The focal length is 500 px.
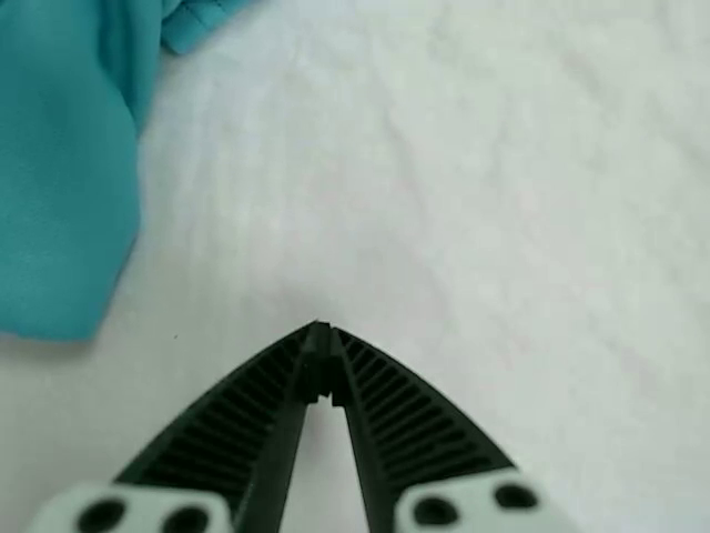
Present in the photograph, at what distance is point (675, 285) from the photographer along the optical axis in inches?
5.09

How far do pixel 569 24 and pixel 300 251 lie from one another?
0.319ft

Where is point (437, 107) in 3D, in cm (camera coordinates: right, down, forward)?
(2.4, -4.5, 14.2)

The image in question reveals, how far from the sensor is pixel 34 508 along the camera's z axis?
0.488ft

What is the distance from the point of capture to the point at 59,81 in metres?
0.118

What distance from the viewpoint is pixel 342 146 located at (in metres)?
0.145

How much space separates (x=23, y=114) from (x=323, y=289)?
0.084 meters

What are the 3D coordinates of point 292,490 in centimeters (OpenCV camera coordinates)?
(-1.7, 6.2, 14.0)

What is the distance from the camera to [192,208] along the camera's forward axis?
0.493 ft

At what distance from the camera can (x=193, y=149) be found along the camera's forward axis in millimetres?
151

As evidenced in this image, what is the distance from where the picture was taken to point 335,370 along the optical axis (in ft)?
0.375

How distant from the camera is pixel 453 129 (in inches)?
5.54

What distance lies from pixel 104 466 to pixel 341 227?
0.324ft

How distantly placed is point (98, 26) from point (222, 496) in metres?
0.109

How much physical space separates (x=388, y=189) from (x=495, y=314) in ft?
0.149

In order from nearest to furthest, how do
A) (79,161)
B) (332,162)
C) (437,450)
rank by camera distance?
(437,450), (79,161), (332,162)

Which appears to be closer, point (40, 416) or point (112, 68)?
point (112, 68)

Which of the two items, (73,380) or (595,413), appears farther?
(73,380)

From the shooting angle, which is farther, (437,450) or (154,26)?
(154,26)

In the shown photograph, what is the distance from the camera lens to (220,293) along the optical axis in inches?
5.79

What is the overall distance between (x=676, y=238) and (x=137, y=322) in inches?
5.96

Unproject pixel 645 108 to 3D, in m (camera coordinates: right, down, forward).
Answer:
(0.077, -0.042, 0.134)

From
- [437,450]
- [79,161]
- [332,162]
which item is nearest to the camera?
[437,450]
